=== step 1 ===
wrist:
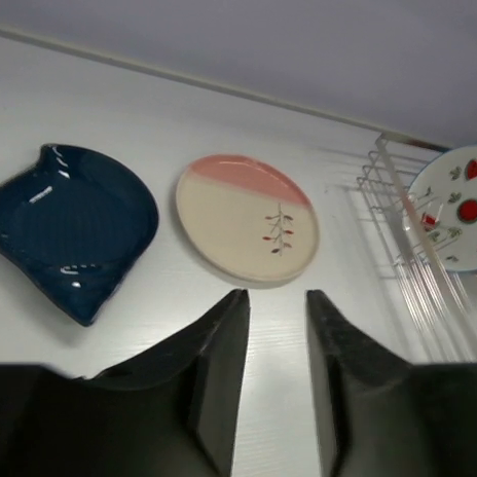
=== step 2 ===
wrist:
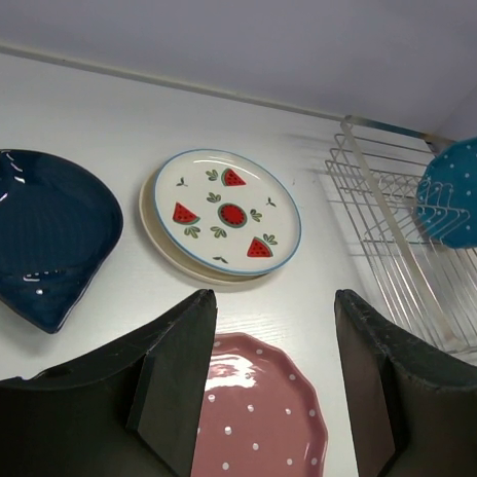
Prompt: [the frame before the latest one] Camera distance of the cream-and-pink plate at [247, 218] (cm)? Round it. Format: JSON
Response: {"answer_cm": 54}

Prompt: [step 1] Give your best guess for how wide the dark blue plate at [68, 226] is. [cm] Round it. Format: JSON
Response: {"answer_cm": 14}

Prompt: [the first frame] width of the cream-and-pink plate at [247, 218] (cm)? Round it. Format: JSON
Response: {"answer_cm": 20}

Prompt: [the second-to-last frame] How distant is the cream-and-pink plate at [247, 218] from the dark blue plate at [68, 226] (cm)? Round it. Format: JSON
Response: {"answer_cm": 21}

